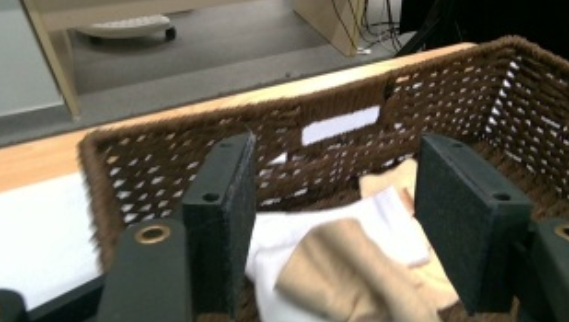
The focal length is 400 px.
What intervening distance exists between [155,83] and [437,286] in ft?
5.07

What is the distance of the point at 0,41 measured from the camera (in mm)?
1218

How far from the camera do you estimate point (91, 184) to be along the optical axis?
21.7 cm

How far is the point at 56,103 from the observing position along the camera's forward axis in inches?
55.98

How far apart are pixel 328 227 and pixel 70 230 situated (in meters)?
0.23

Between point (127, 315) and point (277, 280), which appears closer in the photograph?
point (127, 315)

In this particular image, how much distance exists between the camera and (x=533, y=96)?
36.0cm

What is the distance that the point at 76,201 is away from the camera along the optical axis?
37.0 centimetres

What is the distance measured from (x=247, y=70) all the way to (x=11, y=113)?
87.8 cm

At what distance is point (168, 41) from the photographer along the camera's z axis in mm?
1921

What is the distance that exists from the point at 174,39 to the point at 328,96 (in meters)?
1.81

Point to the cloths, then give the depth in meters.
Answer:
(347,275), 0.246 meters

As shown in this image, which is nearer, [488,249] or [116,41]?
[488,249]

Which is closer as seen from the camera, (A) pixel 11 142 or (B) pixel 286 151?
(B) pixel 286 151

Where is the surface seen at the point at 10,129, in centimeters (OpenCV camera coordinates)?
(-93.4, -10.8, 137.3)

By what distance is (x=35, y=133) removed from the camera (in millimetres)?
1378

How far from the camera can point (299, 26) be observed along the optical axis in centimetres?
205.4

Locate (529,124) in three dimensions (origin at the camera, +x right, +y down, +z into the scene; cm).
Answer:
(23.4, -3.5, 37.1)
